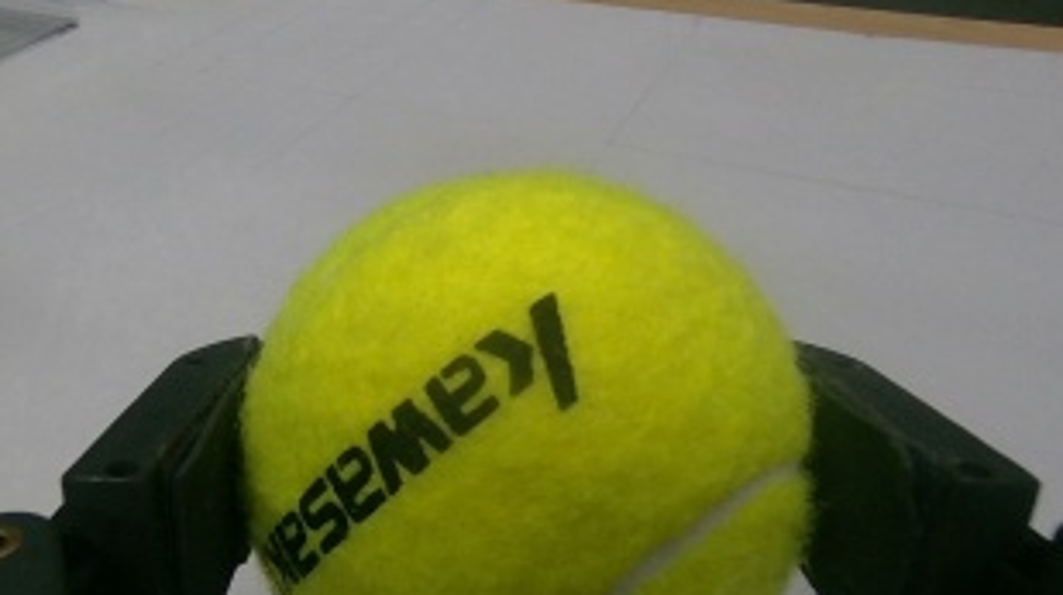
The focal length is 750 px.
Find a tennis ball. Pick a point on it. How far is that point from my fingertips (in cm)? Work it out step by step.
Where the fingertips would meet: pixel (508, 411), depth: about 11.2 cm
Tennis ball: pixel (528, 397), depth: about 6.8 cm
Forward = object depth - fingertip depth = 6.8 - 11.2 = -4.4 cm
Right of the fingertips: about -0.2 cm
Down from the fingertips: about -0.4 cm
Total distance = sqrt(forward^2 + right^2 + down^2) = sqrt((-4.4)^2 + (-0.2)^2 + (-0.4)^2) = 4.4 cm
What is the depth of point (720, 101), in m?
0.317
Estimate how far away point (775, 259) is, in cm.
23.5
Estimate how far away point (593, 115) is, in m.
0.312
